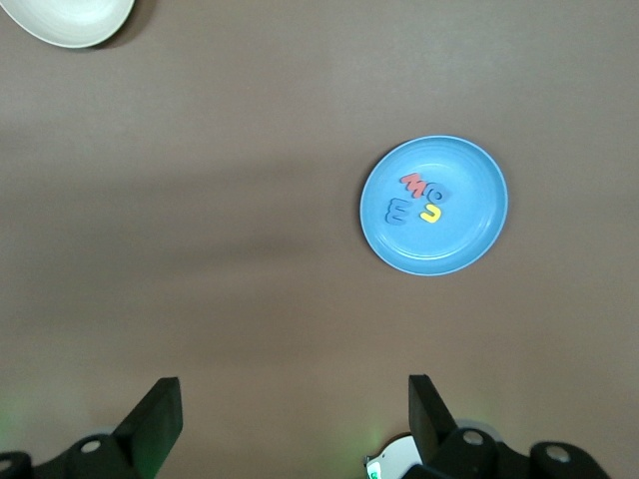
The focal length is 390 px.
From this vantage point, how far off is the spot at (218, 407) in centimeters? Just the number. 70.2
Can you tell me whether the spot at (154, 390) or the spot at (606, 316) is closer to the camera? spot at (154, 390)
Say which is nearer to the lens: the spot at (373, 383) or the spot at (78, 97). spot at (78, 97)
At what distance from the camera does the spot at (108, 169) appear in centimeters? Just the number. 56.6
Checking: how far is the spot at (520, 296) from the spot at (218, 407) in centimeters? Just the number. 55.1
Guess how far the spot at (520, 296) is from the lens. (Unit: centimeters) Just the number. 58.4
